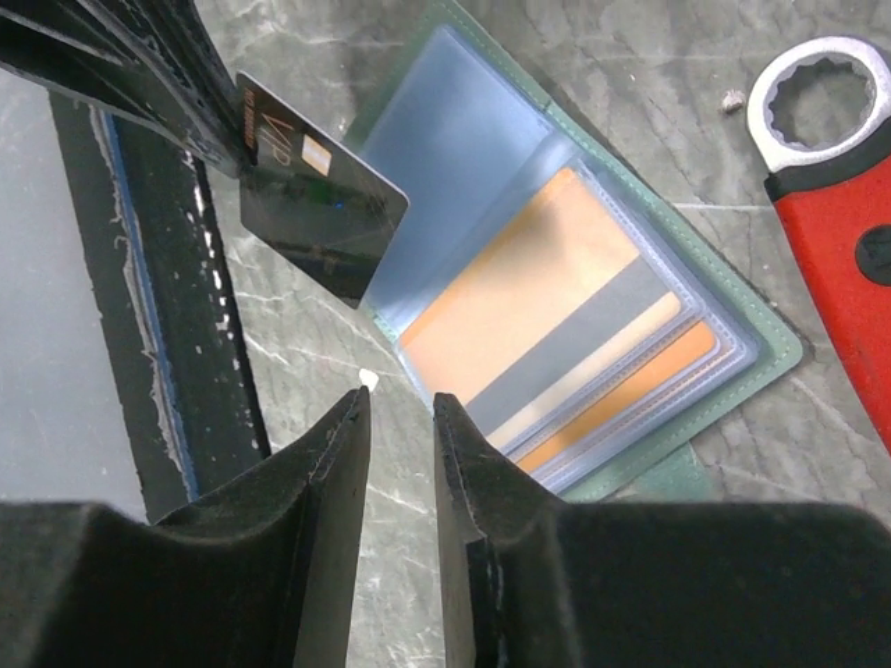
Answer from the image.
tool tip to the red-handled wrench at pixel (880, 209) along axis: 2.8cm
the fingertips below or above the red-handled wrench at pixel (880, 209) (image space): Below
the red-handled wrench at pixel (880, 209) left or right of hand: Right
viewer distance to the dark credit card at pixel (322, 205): 17.9cm
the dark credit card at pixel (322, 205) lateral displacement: Left by 2.4cm
